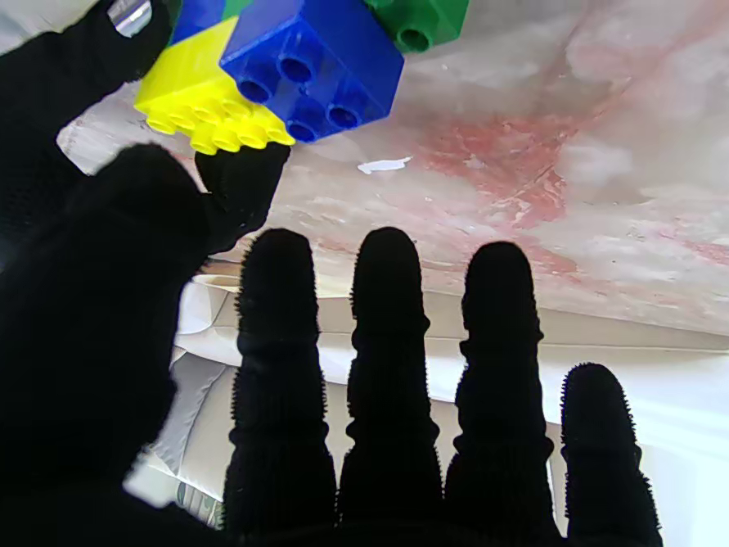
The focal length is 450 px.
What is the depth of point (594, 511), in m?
0.113
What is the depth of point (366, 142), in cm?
22.2
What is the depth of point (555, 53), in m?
0.134
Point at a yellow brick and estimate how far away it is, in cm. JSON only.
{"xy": [191, 103], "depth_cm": 13.7}
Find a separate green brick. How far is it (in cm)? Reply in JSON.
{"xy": [420, 23], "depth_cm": 10.7}
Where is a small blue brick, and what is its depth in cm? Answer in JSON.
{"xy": [311, 56], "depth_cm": 9.8}
